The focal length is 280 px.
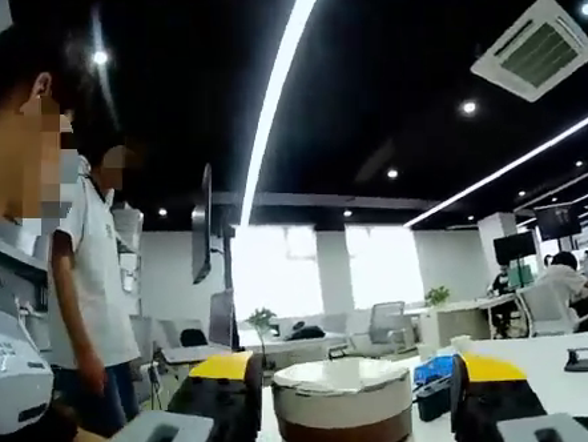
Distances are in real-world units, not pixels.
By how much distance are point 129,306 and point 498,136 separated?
5.03 m

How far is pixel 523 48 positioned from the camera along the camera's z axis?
1.36 meters

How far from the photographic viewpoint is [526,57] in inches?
56.53

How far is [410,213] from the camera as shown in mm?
5204

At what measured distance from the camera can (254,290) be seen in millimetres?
4604

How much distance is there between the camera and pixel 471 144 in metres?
3.17

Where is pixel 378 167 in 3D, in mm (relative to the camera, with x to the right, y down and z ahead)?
(1171, -772, 3790)

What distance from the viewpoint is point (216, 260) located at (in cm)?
453.2

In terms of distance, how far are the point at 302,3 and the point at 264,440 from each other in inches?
80.84

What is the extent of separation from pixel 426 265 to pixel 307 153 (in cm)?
334.7

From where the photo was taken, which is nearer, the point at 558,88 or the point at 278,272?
the point at 558,88

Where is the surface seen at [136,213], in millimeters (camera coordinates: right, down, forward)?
(-1893, -105, 2970)

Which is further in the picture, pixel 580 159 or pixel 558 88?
pixel 580 159

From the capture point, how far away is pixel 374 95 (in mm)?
2552

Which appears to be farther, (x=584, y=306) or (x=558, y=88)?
(x=558, y=88)

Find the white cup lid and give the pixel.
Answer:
[342,386]

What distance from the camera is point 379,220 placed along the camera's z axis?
5308 mm

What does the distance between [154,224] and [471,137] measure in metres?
5.11
